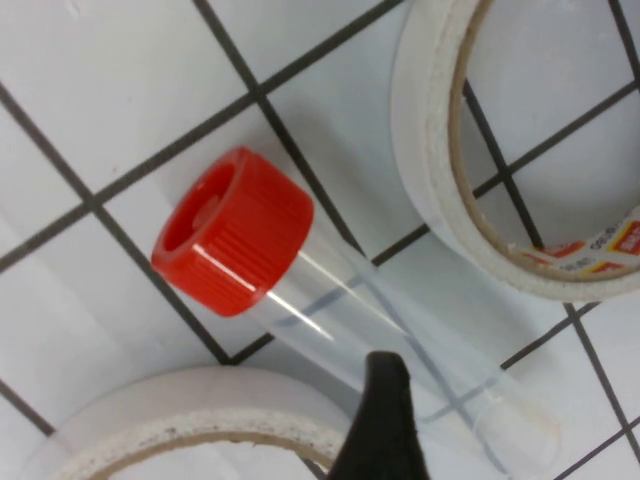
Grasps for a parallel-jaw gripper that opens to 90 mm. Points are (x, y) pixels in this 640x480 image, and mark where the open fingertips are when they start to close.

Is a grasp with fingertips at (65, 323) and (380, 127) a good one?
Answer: Yes

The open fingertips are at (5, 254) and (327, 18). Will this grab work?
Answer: No

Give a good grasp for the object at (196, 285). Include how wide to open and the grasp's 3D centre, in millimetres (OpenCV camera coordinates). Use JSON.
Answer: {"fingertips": [[141, 155], [298, 272]], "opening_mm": 39, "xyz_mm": [-19, -5, 120]}

